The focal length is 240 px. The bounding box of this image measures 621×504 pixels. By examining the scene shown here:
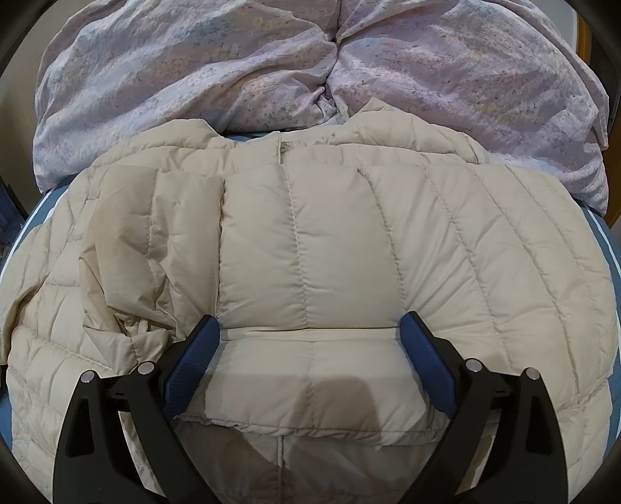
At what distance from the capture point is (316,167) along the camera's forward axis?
0.15m

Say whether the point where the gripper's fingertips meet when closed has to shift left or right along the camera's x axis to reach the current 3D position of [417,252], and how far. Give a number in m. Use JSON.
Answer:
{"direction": "right", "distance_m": 0.057}

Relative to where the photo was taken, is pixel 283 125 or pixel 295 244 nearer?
pixel 295 244

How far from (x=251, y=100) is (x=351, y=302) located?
0.22 m

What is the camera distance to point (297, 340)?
9.2 centimetres

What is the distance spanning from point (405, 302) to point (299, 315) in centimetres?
4.9

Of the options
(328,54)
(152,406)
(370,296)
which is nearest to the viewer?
(152,406)

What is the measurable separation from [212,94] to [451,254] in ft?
0.85

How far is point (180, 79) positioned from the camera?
19.3 cm

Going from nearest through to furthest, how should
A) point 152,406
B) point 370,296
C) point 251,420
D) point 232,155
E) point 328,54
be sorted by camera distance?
point 152,406
point 251,420
point 370,296
point 232,155
point 328,54

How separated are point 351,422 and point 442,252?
100mm

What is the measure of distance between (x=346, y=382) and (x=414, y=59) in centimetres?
27.9

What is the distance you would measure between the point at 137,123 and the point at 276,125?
17.8 cm

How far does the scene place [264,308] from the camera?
0.332 ft

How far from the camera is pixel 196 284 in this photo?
10.1 cm

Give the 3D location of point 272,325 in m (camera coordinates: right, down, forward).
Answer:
(-0.016, 0.031, 0.097)

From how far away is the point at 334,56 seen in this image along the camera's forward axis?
21.0cm

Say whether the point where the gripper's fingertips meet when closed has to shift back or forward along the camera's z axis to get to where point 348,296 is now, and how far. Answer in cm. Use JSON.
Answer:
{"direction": "back", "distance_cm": 2.4}

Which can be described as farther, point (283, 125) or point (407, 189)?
point (283, 125)

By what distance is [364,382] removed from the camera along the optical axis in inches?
3.15

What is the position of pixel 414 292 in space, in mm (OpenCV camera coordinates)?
(50, 20, 107)

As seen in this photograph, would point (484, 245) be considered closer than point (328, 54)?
Yes

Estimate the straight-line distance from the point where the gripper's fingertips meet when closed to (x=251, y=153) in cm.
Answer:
12.8

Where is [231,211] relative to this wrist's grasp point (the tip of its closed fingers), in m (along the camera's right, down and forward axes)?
(-0.046, -0.060, 0.001)

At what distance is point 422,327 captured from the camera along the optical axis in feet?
0.28

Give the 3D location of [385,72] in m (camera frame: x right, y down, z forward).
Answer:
(0.080, -0.189, 0.192)

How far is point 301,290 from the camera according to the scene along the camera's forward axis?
0.11m
